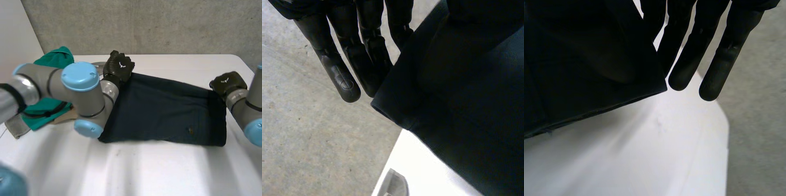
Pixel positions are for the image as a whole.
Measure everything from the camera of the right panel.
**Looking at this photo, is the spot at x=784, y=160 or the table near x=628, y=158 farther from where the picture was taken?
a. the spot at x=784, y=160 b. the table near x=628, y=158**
a

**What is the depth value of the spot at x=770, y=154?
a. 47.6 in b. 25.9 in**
b

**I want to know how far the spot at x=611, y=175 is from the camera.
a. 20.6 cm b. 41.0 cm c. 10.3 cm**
a

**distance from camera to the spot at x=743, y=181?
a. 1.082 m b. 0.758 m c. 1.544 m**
b

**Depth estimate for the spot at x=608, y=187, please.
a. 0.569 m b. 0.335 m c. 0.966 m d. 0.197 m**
d

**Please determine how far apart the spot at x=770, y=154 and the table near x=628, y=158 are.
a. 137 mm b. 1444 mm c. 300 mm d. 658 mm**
d

